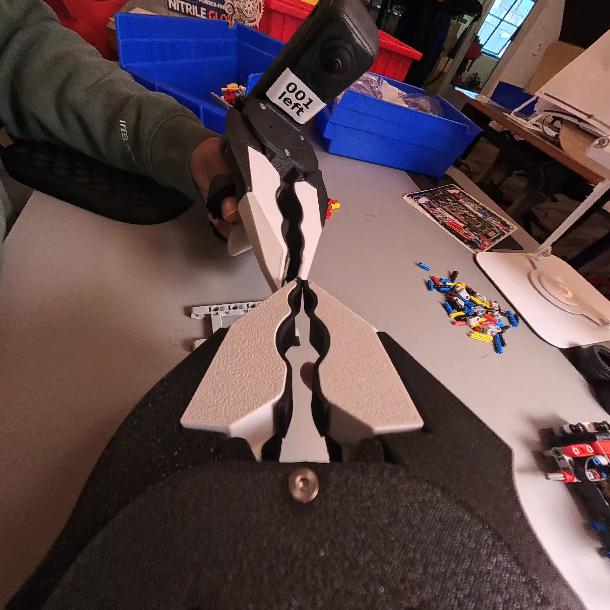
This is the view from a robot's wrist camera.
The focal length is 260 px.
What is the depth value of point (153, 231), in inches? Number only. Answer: 10.5
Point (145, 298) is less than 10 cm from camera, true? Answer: Nope.
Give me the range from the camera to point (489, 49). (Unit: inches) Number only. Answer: 181.9
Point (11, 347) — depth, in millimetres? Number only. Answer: 171
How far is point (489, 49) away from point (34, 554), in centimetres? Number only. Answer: 738.8
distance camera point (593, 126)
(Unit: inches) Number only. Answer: 11.9
